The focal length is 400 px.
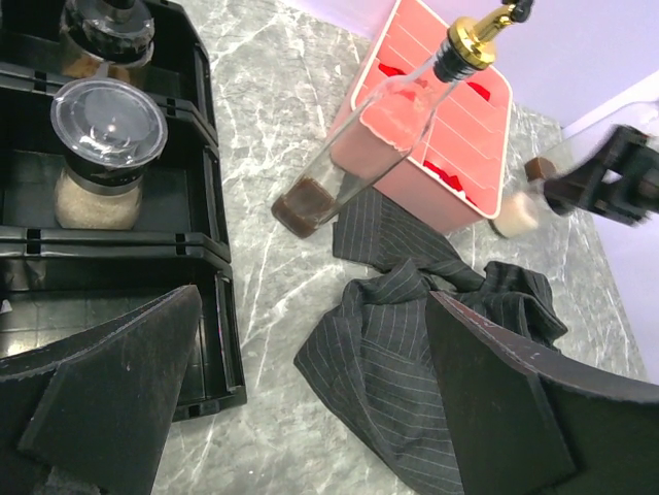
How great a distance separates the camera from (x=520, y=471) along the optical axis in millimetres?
77

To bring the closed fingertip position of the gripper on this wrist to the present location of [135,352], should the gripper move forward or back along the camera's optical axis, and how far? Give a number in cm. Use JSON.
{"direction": "back", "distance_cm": 4.9}

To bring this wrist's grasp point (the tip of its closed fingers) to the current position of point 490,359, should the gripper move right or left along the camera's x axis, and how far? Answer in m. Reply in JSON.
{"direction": "right", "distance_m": 0.042}

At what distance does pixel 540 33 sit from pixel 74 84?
0.723 metres

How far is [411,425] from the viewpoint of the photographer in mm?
393

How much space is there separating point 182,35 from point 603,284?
806 millimetres

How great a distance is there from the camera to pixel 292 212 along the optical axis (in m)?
0.414

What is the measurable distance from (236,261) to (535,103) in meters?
0.764

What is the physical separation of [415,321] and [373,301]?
0.047 meters

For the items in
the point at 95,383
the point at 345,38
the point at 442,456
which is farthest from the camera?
the point at 345,38

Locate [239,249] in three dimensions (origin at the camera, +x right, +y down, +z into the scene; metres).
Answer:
(-0.089, -0.001, 0.406)

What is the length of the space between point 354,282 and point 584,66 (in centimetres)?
68.2

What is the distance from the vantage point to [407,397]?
391 millimetres

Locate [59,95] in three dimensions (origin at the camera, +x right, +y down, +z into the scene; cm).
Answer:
(-15.6, -9.0, 23.2)

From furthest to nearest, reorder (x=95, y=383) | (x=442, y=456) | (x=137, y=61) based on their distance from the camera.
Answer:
1. (x=442, y=456)
2. (x=137, y=61)
3. (x=95, y=383)

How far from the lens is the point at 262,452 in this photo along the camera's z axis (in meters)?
0.350

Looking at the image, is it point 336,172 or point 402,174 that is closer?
point 336,172

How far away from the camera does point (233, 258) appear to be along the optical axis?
1.309 feet

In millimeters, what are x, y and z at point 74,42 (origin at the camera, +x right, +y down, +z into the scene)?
(-185, -151, 291)

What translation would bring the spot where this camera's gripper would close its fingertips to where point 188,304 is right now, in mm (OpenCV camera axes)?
(-42, 1, -10)

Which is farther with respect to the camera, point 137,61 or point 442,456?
point 442,456

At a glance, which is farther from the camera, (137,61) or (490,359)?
(137,61)

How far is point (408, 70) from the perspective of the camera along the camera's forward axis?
563 mm

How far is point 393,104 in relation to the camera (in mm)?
289

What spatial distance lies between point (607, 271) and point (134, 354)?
35.46 inches

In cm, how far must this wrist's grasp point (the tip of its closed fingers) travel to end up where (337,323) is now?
24.1

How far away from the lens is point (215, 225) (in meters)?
0.358
